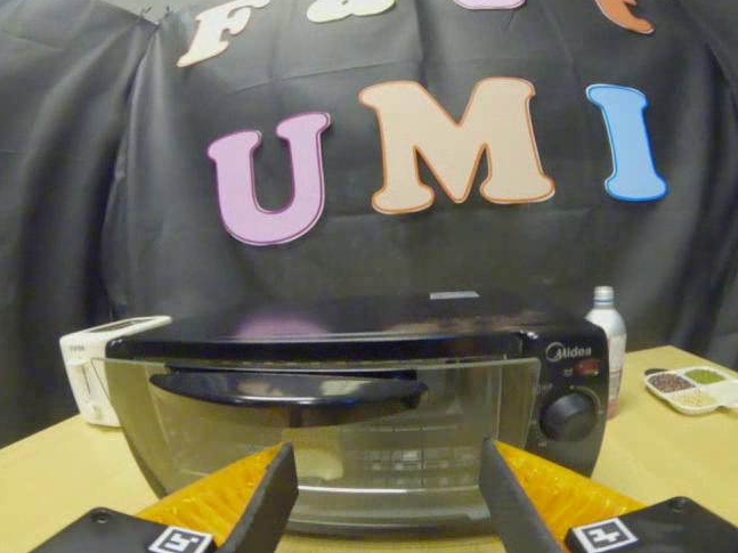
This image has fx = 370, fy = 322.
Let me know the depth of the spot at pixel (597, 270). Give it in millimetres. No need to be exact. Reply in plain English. Roughly 634 mm from the viewpoint.
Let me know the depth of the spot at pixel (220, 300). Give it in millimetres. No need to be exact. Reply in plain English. Roughly 810 mm from the viewpoint.
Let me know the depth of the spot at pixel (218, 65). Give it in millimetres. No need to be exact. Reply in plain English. Roughly 776 mm from the viewpoint.
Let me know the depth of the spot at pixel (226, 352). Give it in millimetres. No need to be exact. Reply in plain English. Roughly 211 mm from the viewpoint.
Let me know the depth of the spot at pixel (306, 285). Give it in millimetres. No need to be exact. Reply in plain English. Roughly 750 mm from the viewpoint.
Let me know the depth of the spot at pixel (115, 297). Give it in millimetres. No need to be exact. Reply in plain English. Roughly 847 mm from the viewpoint.
